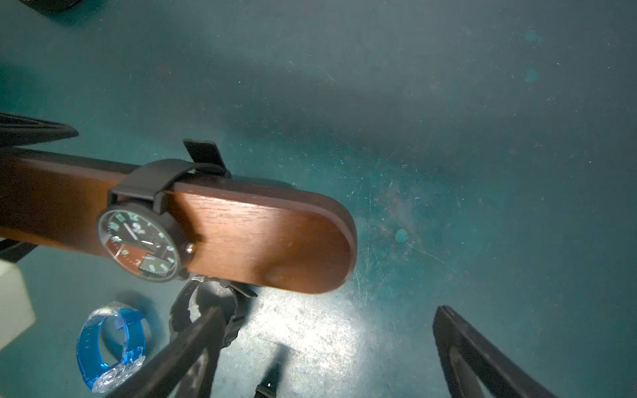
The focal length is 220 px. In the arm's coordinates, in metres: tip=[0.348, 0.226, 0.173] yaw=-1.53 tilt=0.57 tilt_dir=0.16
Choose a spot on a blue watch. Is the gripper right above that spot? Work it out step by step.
Blue watch: pixel (103, 377)
Going straight down, the gripper lands at: (337, 256)
Gap right in the picture ~ -0.237 m
Gap up in the picture ~ -0.111 m
Picture right, in the arm's axes = (cos(yaw), sin(yaw)) = (cos(-1.53), sin(-1.53)) = (0.041, -0.999)
Picture up, in the arm's axes = (-sin(yaw), cos(yaw)) = (0.999, 0.041)
Move = gap right * picture right + gap up * picture up = -0.237 * (0.041, -0.999) + (-0.111) * (0.999, 0.041) = (-0.121, 0.232) m
Target = tip + move = (0.348, 0.226) + (-0.121, 0.232) = (0.227, 0.458) m
Length of the move = sqrt((-0.121)**2 + 0.232**2) = 0.262 m
Lined up (within 0.02 m)? 0.262 >= 0.02, so no
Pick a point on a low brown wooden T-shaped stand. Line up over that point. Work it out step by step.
Low brown wooden T-shaped stand: pixel (273, 236)
Going straight down, the gripper lands at: (337, 256)
Gap right in the picture ~ -0.026 m
Gap up in the picture ~ 0.032 m
Picture right, in the arm's axes = (cos(yaw), sin(yaw)) = (cos(-1.53), sin(-1.53)) = (0.041, -0.999)
Picture up, in the arm's axes = (-sin(yaw), cos(yaw)) = (0.999, 0.041)
Move = gap right * picture right + gap up * picture up = -0.026 * (0.041, -0.999) + 0.032 * (0.999, 0.041) = (0.031, 0.027) m
Target = tip + move = (0.348, 0.226) + (0.031, 0.027) = (0.379, 0.253) m
Length of the move = sqrt(0.031**2 + 0.027**2) = 0.041 m
Already lined up (within 0.02 m)? 0.041 >= 0.02, so no
